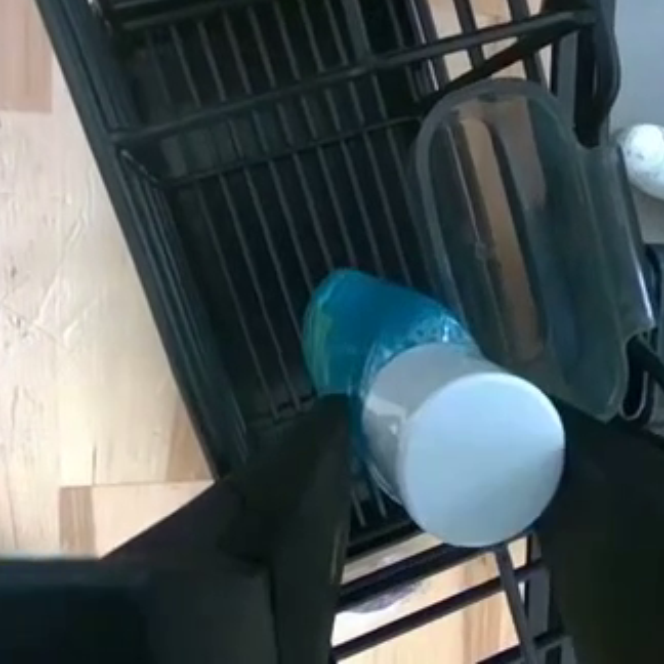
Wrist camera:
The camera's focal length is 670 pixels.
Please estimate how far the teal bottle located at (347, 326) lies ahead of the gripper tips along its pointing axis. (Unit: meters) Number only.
0.015
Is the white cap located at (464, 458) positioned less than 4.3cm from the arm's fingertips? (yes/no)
Yes
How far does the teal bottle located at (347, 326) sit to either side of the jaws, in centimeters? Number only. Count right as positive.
-1.6
